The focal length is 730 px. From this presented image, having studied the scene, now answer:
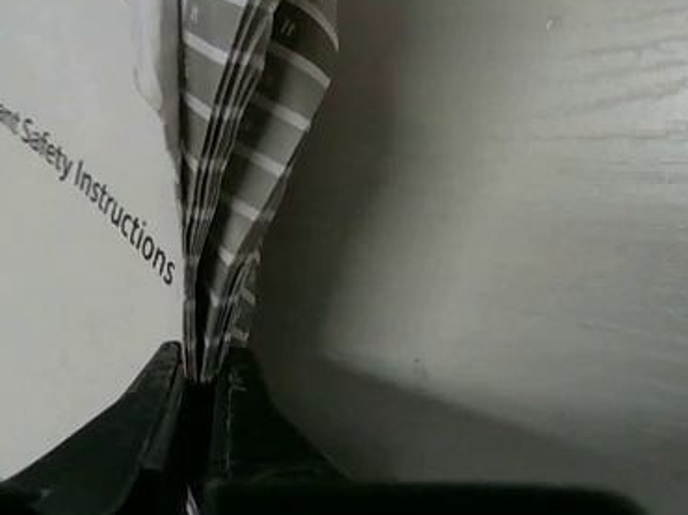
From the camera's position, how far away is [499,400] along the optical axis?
0.15 metres

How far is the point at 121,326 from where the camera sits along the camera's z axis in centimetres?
21.0

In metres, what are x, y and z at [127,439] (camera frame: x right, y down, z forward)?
(-0.028, 0.023, 0.090)

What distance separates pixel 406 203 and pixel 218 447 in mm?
81

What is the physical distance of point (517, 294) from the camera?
0.14 metres

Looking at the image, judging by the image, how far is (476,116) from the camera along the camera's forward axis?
14.8 centimetres

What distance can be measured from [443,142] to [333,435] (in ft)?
0.23

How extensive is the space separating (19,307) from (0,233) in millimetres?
28

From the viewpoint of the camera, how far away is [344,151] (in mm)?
166

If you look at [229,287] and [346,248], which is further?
[346,248]

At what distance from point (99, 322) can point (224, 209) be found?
95mm

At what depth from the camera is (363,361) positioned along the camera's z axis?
165 mm

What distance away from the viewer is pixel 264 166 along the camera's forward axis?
13.9 centimetres

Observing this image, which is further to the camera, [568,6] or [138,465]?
[568,6]

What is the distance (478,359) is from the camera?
0.15m

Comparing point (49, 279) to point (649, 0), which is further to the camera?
point (49, 279)

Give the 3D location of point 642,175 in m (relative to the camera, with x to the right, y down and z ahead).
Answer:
(0.050, -0.014, 0.132)

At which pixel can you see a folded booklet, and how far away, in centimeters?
(28, 201), 23.7 centimeters
